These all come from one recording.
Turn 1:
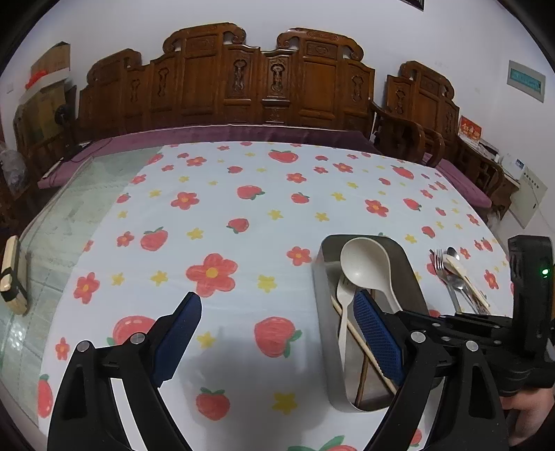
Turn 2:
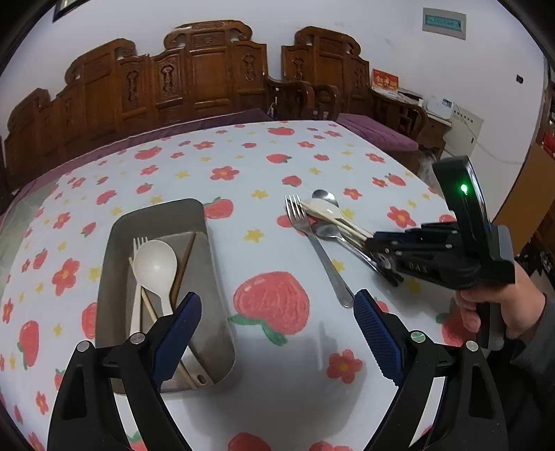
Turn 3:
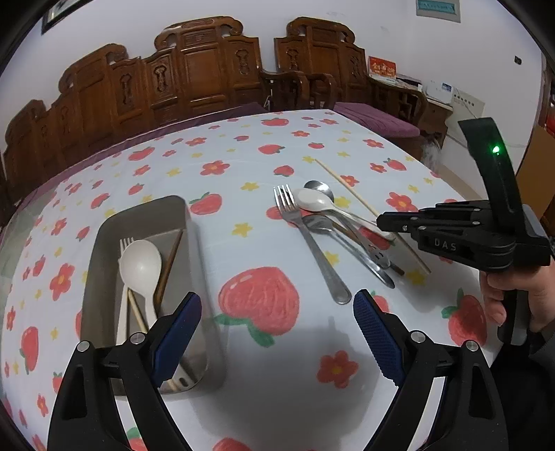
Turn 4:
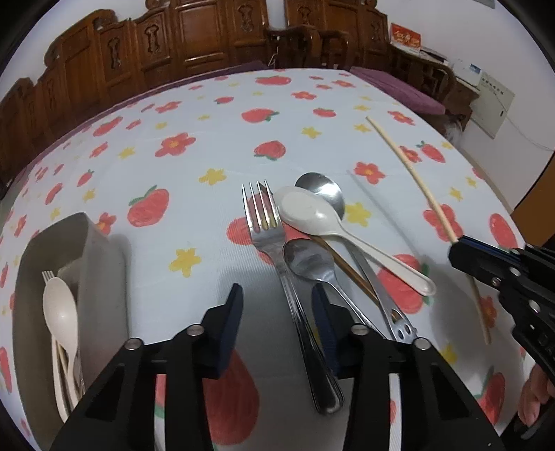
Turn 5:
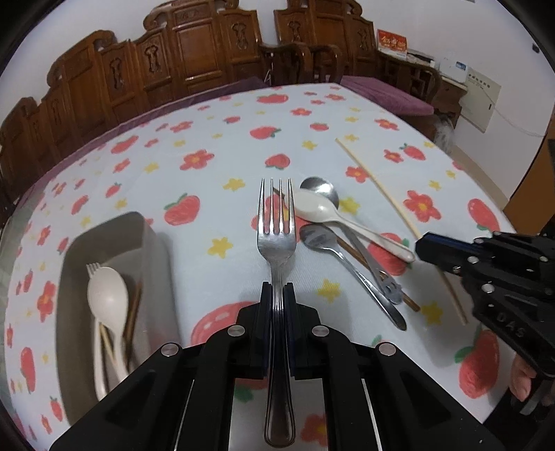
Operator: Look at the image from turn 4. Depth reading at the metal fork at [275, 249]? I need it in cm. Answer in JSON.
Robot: {"value_cm": 15.8}
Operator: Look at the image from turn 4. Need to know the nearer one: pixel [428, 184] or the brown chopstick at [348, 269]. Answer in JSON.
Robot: {"value": "brown chopstick at [348, 269]"}
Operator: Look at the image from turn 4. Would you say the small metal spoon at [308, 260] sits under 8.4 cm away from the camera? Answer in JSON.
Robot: {"value": false}
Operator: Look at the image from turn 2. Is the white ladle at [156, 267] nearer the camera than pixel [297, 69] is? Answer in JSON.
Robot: {"value": true}
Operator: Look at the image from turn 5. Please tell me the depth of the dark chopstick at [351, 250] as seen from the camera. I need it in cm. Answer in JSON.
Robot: {"value_cm": 19.8}
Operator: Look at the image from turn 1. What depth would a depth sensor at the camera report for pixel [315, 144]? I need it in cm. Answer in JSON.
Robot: {"value_cm": 95.8}
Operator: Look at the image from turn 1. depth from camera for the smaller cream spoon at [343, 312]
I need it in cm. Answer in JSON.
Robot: {"value_cm": 22.5}
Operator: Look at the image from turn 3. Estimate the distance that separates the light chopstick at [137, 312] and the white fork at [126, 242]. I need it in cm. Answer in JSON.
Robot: {"value_cm": 9.2}
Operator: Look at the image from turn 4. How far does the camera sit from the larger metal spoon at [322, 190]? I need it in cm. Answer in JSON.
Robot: {"value_cm": 16.9}
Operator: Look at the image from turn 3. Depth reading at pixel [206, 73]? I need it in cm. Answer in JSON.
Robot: {"value_cm": 96.0}
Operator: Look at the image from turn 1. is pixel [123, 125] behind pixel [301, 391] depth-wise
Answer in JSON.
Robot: {"value": true}
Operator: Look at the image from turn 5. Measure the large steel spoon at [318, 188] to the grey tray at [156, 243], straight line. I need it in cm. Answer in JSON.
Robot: {"value_cm": 17.4}
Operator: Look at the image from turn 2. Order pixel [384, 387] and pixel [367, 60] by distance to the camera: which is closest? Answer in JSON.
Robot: {"value": "pixel [384, 387]"}
